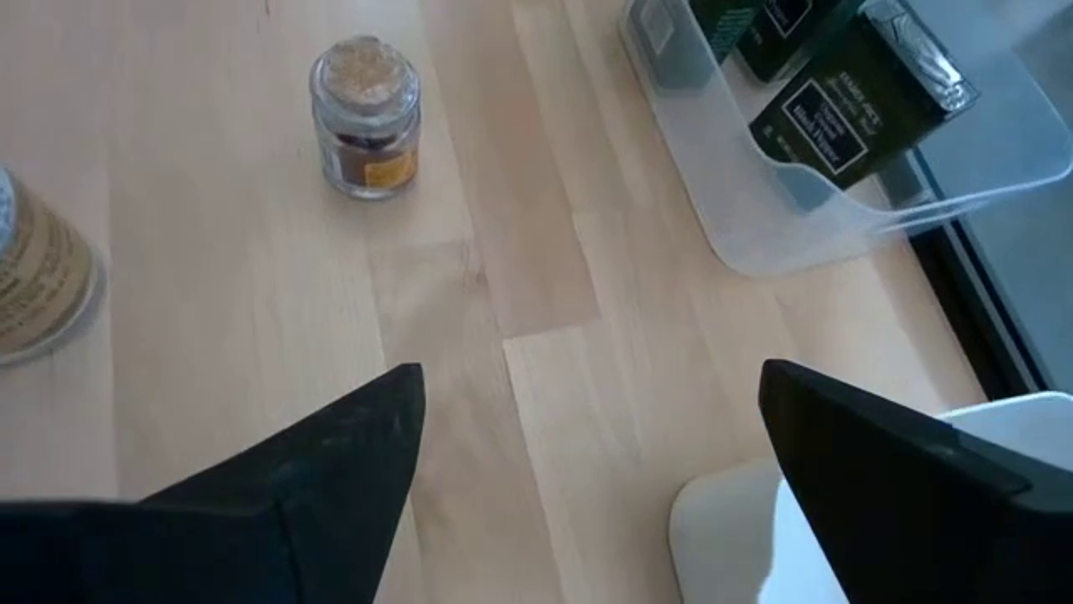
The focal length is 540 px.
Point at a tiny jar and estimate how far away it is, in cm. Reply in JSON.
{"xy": [362, 76], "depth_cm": 19.0}
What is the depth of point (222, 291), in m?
0.21
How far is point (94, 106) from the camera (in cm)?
22.5
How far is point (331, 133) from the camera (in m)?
0.20
